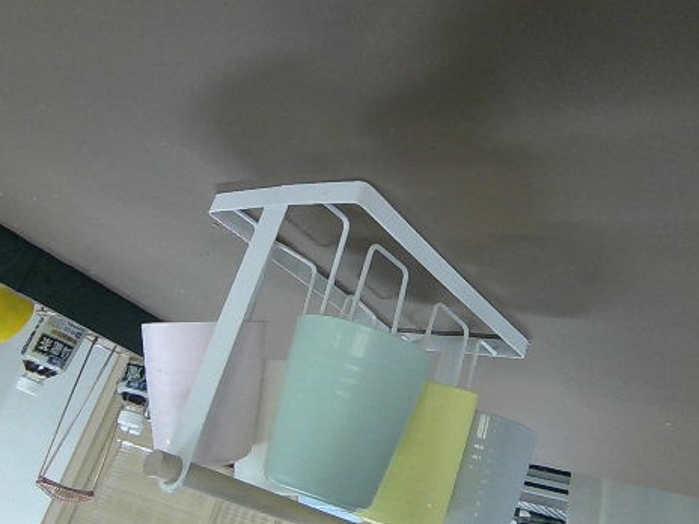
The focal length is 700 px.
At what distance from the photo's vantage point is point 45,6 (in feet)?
1.09

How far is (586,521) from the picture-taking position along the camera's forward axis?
1.44m

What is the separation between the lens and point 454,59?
10.73 inches

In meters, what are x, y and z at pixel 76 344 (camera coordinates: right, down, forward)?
(-0.373, 0.112, 0.988)

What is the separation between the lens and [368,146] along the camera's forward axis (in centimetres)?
35.1

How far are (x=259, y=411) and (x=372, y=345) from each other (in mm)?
133

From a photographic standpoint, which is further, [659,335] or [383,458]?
[659,335]

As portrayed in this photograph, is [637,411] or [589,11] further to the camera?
[637,411]

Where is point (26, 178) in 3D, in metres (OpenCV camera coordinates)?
(-0.248, -0.065, 0.552)

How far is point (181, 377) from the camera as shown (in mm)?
407

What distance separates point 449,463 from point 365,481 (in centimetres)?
8.2

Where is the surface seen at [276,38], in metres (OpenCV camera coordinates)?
(-0.031, -0.095, 0.297)

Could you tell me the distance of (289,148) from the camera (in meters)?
0.38

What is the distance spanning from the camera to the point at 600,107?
10.62 inches

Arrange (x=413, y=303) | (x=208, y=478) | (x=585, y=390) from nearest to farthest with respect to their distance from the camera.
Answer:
(x=208, y=478)
(x=413, y=303)
(x=585, y=390)

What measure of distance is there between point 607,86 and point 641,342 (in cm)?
26.1

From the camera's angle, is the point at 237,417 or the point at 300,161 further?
the point at 237,417

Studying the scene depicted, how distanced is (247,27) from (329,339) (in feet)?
0.49

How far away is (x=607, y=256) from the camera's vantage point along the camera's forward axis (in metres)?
0.38

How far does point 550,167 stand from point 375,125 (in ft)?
0.28

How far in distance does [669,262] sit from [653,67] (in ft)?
0.49

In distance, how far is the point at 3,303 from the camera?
0.87m

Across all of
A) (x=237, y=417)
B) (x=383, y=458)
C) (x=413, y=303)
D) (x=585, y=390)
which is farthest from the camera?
(x=585, y=390)
